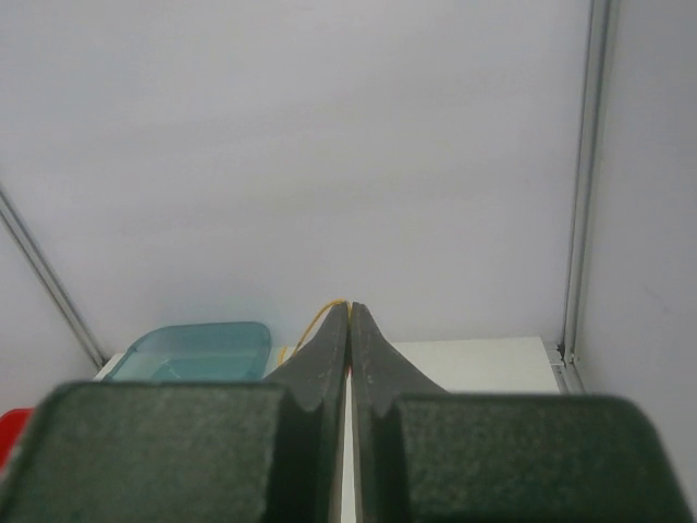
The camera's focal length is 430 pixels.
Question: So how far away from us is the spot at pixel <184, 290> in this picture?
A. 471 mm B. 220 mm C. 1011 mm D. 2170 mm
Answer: C.

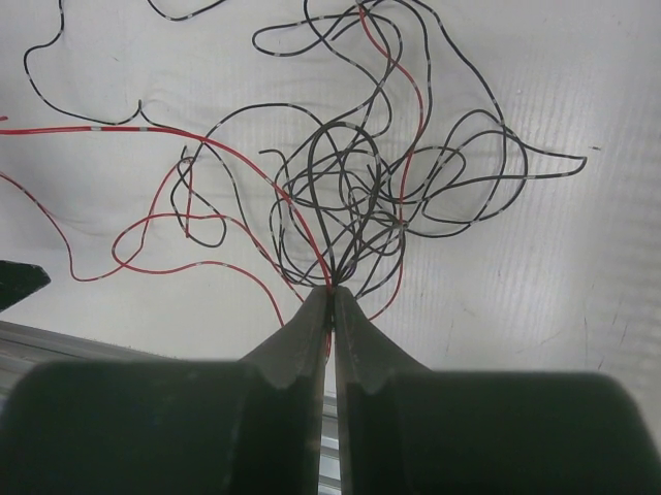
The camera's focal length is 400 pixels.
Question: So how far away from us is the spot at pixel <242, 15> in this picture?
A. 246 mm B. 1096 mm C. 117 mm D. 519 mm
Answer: A.

